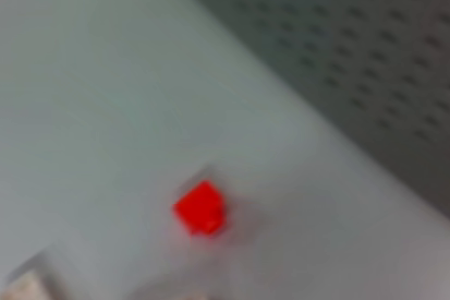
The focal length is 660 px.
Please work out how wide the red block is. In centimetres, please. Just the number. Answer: 1.7
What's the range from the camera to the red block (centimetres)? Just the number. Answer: 23.3
